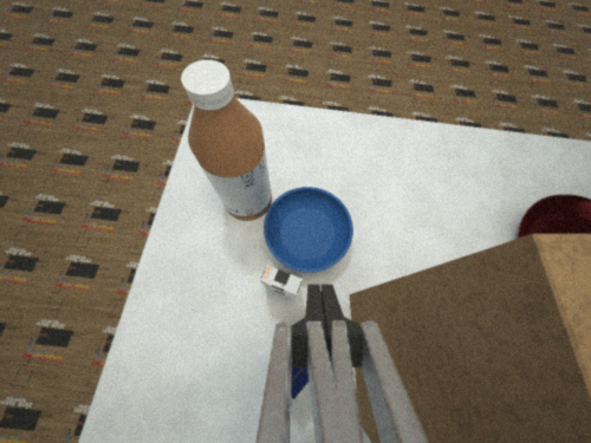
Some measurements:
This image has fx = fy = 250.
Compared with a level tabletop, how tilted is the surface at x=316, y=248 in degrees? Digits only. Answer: 0
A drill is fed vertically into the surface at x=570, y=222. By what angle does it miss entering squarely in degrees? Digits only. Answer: 0
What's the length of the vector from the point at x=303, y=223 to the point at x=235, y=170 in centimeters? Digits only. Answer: 13.0
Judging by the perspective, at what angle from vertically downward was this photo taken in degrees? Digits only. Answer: 20
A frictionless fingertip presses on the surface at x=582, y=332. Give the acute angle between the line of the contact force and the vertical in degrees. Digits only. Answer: 0
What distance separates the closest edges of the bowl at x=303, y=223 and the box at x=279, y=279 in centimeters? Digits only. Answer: 1.1
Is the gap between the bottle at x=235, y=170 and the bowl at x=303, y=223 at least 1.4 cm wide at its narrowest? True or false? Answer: false
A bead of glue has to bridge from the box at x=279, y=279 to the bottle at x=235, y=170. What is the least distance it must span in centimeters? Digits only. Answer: 7.2
